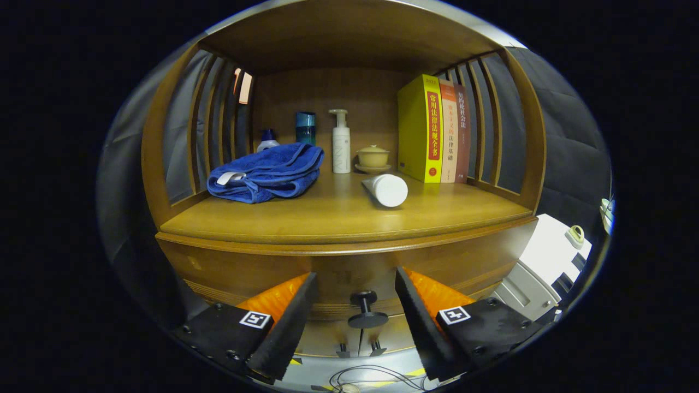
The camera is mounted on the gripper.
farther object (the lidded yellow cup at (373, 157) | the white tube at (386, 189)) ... The lidded yellow cup
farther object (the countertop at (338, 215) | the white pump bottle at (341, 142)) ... The white pump bottle
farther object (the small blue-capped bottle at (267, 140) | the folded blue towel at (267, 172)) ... The small blue-capped bottle
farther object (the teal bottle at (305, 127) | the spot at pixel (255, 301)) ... The teal bottle at (305, 127)
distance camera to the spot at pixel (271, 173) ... 0.227 metres
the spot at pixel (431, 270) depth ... 0.150 metres
